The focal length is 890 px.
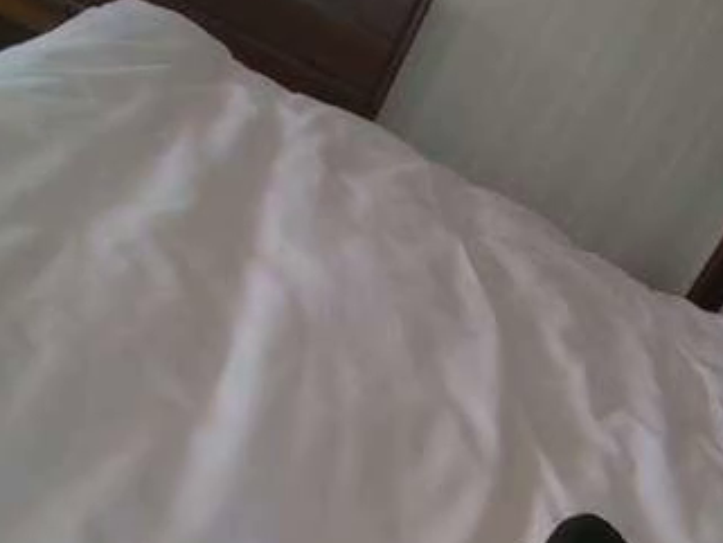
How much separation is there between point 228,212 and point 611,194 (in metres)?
2.939

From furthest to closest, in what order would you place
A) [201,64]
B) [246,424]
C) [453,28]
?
[453,28] → [201,64] → [246,424]

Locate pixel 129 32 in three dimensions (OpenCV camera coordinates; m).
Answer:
(-0.261, -0.271, 1.109)

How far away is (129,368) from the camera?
45.6 cm

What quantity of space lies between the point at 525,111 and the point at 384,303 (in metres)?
2.782

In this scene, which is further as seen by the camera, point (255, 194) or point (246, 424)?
point (255, 194)

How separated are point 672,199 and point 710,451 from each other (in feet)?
9.454

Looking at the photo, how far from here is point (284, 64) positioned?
2.786 meters

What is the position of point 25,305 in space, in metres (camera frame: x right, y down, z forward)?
(-0.159, 0.018, 0.454)

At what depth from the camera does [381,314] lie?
0.665 meters

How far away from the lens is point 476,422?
1.876 feet

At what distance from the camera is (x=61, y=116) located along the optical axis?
72.8 cm

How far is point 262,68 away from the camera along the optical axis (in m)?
2.800

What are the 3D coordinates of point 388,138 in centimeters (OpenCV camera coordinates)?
(4.5, -19.8, 138.0)

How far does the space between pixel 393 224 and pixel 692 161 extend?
2.826m

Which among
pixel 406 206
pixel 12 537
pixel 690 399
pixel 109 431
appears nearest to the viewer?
pixel 12 537

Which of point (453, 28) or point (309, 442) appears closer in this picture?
point (309, 442)

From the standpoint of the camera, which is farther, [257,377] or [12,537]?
[257,377]

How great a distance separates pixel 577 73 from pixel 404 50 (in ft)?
2.704

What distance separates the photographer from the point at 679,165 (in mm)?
3421

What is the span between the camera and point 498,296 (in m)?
0.884

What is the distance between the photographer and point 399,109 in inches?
130.67

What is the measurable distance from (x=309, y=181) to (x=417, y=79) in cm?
244.7
